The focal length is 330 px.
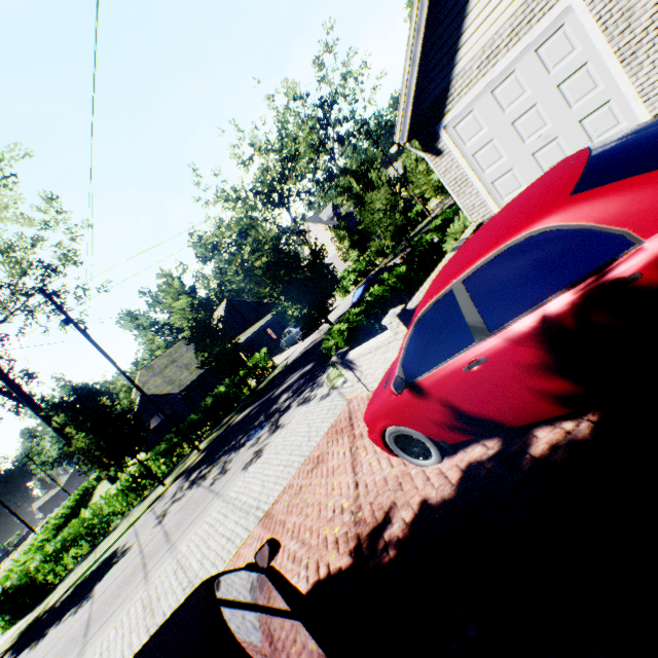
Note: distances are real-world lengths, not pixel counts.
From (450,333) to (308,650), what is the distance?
2.29m

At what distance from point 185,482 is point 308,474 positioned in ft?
36.5

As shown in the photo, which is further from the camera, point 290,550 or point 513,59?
point 513,59

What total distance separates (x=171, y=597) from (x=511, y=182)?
13.3 metres

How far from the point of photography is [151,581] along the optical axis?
352 inches

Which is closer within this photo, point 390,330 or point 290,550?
point 290,550

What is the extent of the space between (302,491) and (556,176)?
6728mm

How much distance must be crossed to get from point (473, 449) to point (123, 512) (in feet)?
72.1

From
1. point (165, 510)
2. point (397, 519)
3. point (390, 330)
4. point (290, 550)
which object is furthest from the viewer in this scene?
point (165, 510)

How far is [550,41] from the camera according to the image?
7039 mm

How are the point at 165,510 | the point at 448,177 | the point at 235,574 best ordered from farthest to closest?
1. the point at 165,510
2. the point at 448,177
3. the point at 235,574

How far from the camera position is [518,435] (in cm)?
313

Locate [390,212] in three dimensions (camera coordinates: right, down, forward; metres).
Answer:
(3.20, -6.11, 17.23)

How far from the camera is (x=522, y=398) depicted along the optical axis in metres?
2.66

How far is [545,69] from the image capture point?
289 inches

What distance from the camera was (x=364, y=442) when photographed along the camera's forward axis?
6.31m

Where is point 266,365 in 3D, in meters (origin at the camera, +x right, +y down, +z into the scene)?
(-4.81, 2.82, 25.45)

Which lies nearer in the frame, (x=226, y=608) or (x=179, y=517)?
(x=226, y=608)

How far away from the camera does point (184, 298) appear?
63750 millimetres

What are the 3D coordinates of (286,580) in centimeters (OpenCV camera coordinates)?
(-35, 205, 268)

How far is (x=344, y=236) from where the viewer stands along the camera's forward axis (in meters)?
30.6

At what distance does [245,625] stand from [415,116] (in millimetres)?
11094

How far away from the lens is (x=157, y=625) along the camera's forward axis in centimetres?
688
